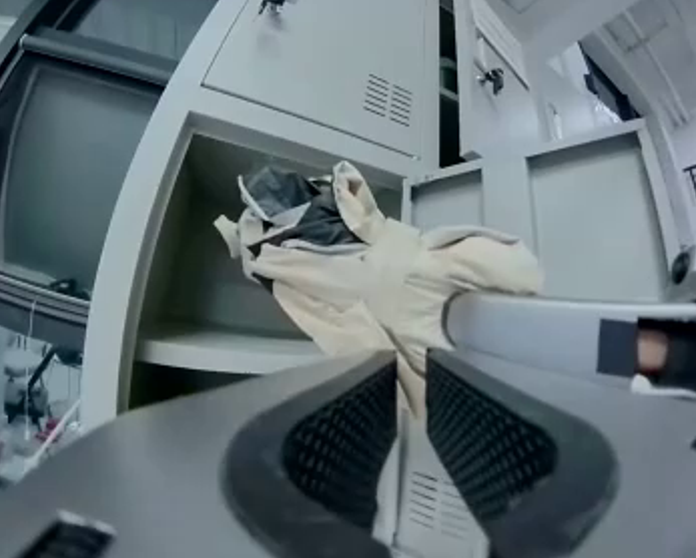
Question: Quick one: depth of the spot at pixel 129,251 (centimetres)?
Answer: 23.1 cm

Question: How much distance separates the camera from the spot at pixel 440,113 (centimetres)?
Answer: 37.6 cm

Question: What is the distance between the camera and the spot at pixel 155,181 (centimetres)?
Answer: 23.8 cm

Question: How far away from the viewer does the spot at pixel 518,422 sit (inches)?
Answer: 2.7 in

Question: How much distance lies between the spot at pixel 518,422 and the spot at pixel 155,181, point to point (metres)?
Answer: 0.292 m

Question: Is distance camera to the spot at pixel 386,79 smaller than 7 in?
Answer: no

